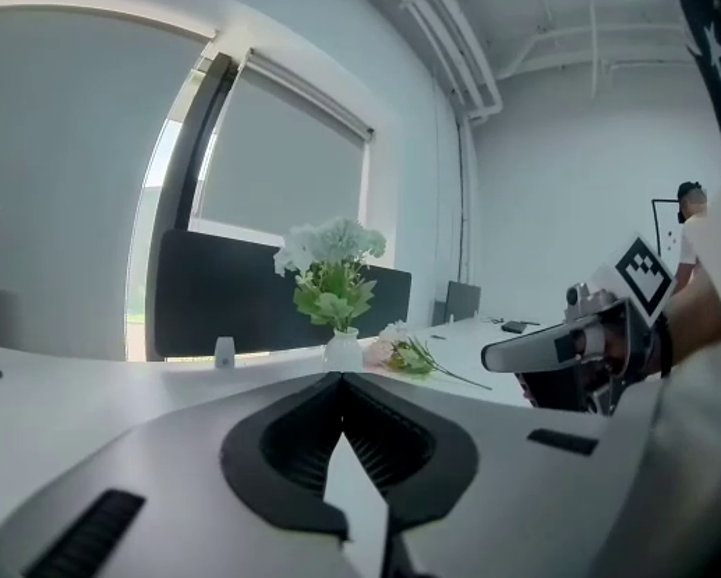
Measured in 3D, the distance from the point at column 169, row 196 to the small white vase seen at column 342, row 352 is sixty-four centimetres.
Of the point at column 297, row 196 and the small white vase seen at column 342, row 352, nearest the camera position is the small white vase seen at column 342, row 352.
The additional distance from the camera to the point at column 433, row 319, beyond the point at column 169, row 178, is eighty-seven centimetres.
